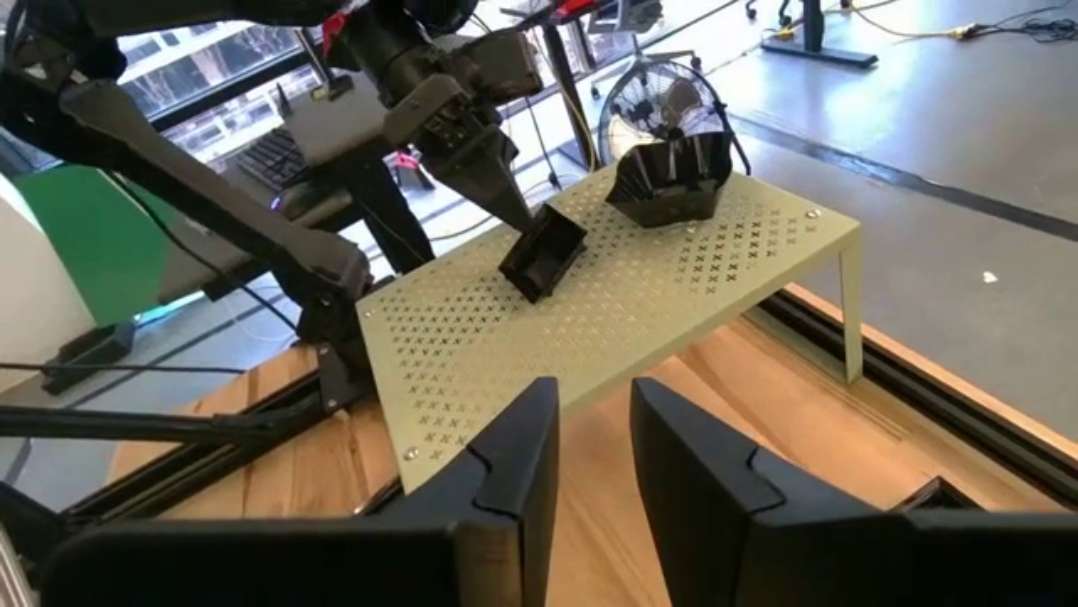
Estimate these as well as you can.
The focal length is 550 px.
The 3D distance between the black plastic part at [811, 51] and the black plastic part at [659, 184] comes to 126in.
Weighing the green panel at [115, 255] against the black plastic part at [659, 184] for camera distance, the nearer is the black plastic part.
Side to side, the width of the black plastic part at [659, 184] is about 4in.
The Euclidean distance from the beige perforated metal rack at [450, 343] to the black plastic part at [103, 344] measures 139in.
